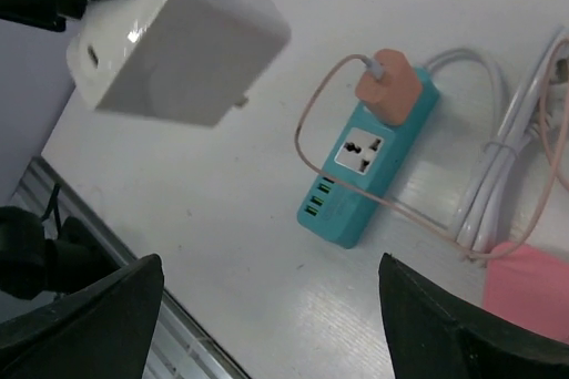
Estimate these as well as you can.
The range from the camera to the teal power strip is 354 millimeters.
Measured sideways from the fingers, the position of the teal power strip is 74 millimeters right.
